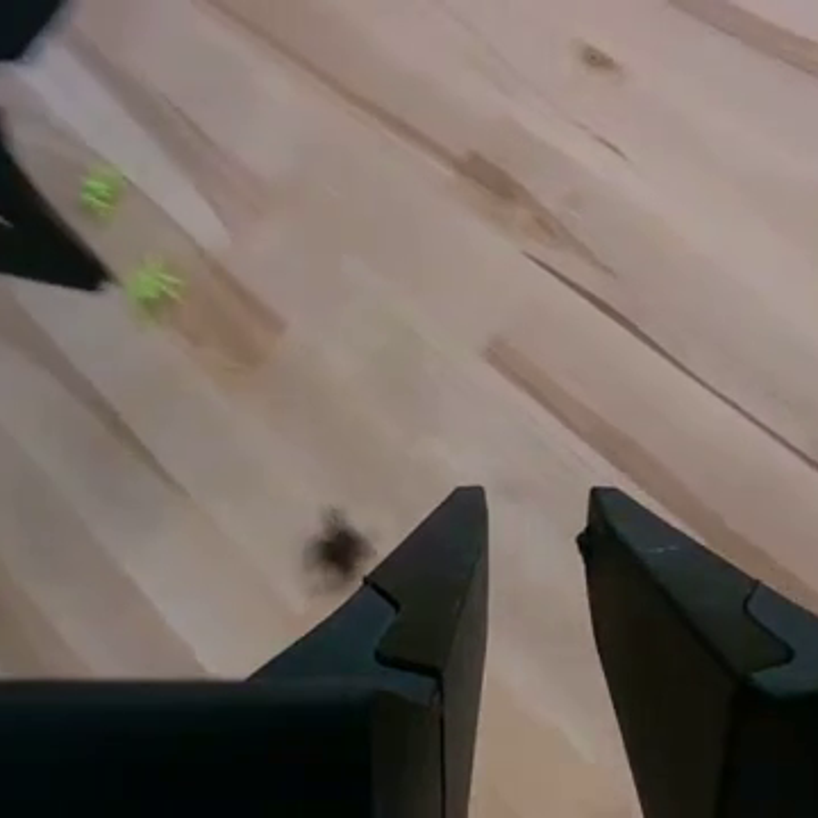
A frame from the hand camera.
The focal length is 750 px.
Quick one: lateral offset from the jaws to the green spider @ (x=105, y=182)? (Unit: m)
left: 0.206 metres

how much further forward from fingertips to the green spider @ (x=105, y=182)
(Unit: m)
0.303 metres

vertical gripper-frame offset to the green spider @ (x=105, y=182)? (Unit: m)
up: 0.031 metres

